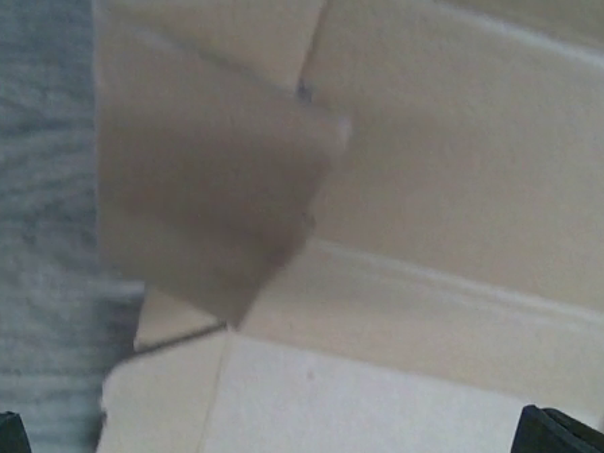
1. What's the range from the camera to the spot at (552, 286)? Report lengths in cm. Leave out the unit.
19.1
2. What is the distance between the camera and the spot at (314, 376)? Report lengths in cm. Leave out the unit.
24.1
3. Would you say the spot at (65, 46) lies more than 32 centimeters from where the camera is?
no
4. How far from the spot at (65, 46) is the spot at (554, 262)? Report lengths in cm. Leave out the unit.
21.8
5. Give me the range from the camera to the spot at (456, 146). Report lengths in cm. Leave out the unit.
14.8
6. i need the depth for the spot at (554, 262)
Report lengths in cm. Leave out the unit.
18.1
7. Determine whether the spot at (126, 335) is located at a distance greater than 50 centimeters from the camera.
no
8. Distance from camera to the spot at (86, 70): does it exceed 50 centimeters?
no
